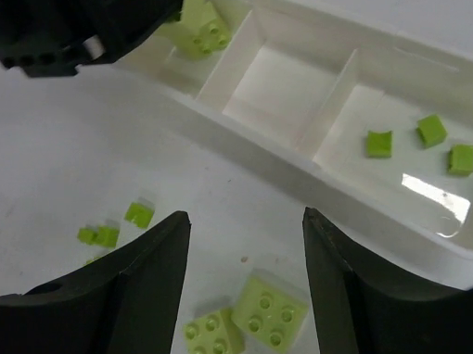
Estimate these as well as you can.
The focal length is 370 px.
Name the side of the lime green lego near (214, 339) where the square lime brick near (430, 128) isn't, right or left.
left
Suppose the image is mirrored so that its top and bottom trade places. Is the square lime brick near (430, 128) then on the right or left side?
right
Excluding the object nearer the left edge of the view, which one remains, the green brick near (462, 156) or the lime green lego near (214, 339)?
the green brick
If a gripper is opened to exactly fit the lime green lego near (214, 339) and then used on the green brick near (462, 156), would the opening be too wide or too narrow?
too wide
